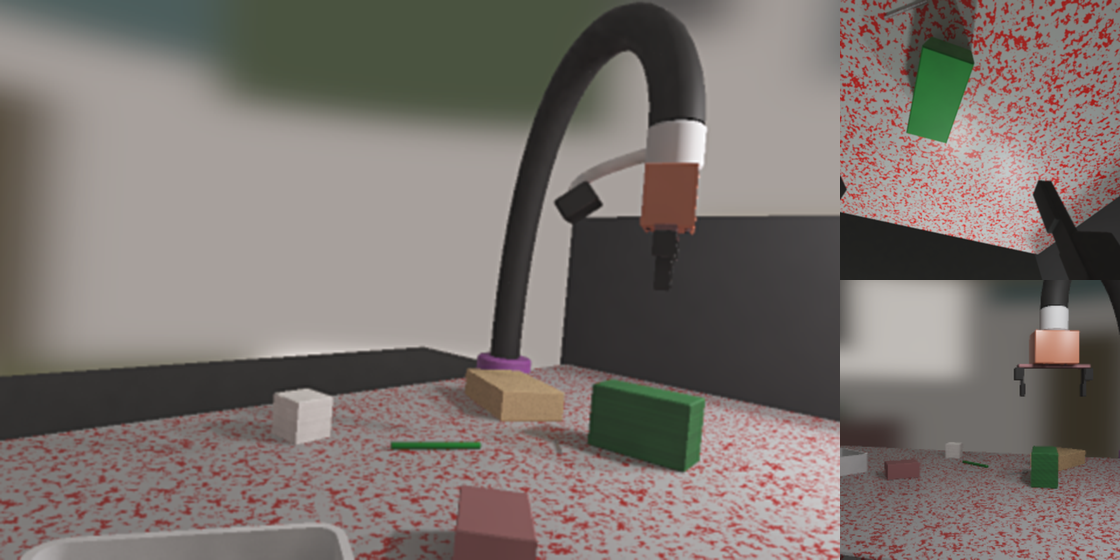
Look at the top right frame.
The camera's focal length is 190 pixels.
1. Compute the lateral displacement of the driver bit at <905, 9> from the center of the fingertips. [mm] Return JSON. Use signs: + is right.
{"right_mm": -45}
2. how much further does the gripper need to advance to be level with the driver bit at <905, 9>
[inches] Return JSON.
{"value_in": 6.1}
